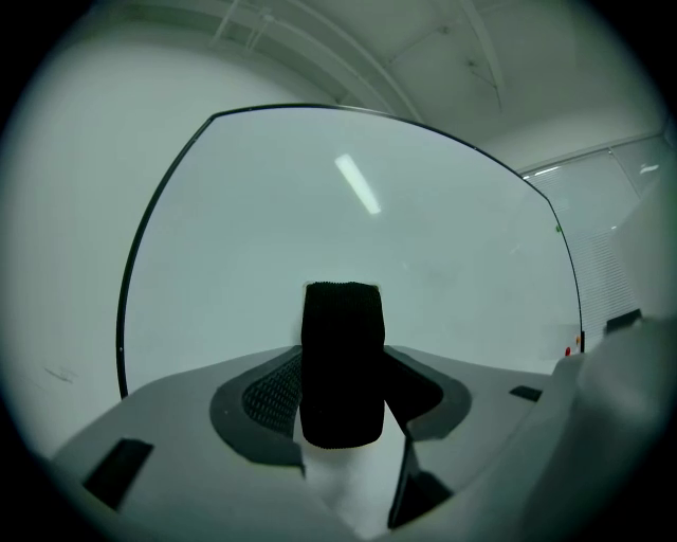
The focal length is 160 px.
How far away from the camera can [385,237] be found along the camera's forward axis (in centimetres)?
16.0

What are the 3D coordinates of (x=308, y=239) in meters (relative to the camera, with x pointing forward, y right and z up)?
(0.149, -0.029, 0.029)

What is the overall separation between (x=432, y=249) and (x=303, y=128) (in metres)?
0.258

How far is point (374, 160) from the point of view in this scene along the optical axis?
193 mm

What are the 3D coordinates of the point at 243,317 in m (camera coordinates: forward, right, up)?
(0.123, -0.082, -0.040)

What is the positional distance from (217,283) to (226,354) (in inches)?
2.52

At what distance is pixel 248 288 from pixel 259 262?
26mm

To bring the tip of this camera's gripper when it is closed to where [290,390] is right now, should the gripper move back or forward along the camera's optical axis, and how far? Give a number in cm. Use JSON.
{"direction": "back", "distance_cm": 4.3}

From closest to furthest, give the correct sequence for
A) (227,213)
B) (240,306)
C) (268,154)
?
(240,306) → (227,213) → (268,154)

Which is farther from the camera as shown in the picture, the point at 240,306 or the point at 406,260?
the point at 406,260

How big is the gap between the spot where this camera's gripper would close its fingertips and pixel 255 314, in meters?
0.082

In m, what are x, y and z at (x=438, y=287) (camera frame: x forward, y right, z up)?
(0.154, 0.106, -0.018)

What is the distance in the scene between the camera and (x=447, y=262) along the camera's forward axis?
0.164 m

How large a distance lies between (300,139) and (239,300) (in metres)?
0.227

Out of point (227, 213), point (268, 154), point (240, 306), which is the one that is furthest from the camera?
point (268, 154)

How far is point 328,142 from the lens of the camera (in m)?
0.193

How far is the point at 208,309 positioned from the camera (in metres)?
0.119

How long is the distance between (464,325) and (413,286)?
8.1 centimetres

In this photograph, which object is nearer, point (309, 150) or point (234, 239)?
point (234, 239)

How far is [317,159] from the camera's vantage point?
7.10 inches

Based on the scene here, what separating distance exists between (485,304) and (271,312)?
9.52 inches

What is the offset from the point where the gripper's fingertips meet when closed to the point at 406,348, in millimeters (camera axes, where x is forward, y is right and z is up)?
(24, 55, -20)

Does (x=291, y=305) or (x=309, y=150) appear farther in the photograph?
(x=309, y=150)

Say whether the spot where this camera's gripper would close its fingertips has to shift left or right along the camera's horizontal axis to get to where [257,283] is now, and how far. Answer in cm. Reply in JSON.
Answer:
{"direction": "left", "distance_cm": 8.0}

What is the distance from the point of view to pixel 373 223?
0.535 feet

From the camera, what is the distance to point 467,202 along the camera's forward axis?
0.199m

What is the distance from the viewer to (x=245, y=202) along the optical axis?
0.152 metres
